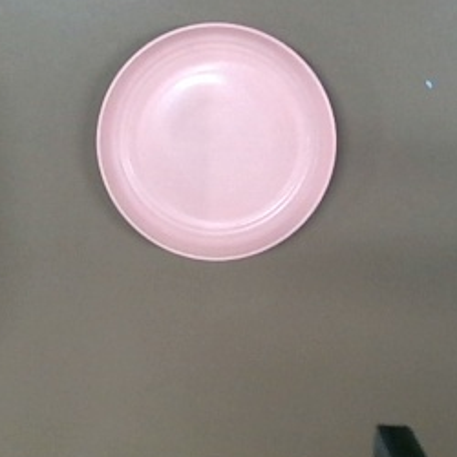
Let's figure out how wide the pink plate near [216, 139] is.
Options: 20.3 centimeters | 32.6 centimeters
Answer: 20.3 centimeters
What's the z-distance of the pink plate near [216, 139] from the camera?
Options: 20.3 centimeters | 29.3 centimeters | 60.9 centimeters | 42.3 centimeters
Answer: 60.9 centimeters
